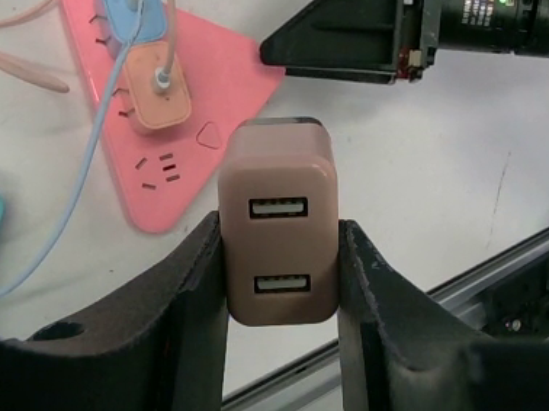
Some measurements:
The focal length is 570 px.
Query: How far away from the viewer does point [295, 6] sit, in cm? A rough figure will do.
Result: 42 cm
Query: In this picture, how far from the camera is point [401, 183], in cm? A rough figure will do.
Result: 46 cm
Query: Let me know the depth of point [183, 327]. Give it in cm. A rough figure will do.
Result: 8 cm
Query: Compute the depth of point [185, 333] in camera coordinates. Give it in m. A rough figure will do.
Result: 0.08 m
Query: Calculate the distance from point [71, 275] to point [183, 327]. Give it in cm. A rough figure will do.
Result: 27 cm
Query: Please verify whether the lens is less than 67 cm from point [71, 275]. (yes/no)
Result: yes
